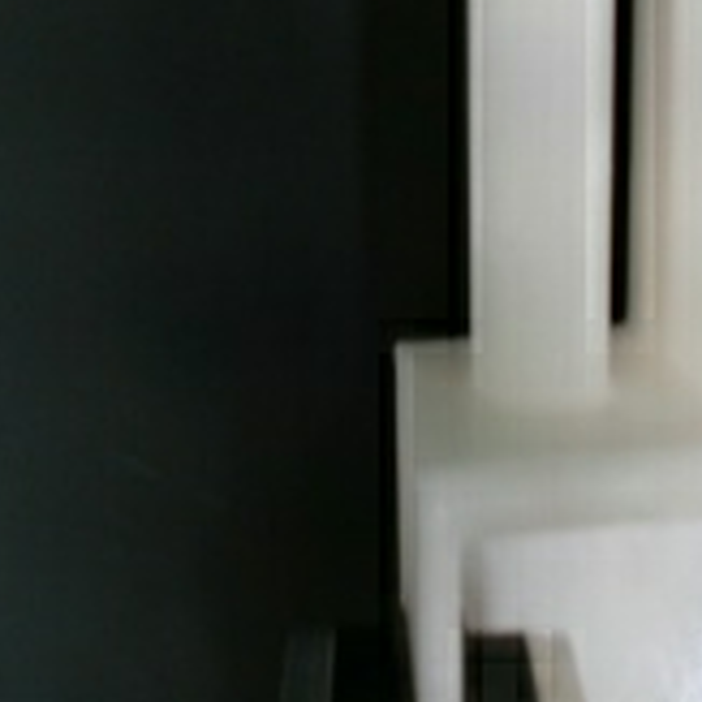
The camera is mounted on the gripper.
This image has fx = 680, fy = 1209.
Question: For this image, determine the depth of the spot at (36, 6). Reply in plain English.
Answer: In this image, the depth of the spot at (36, 6) is roughly 0.090 metres.

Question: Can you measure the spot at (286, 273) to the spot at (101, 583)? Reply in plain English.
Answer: The segment joining the spot at (286, 273) and the spot at (101, 583) has a length of 0.038 metres.

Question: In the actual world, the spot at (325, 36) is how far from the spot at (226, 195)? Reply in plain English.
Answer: The estimated distance from the spot at (226, 195) to the spot at (325, 36) is 0.018 metres.

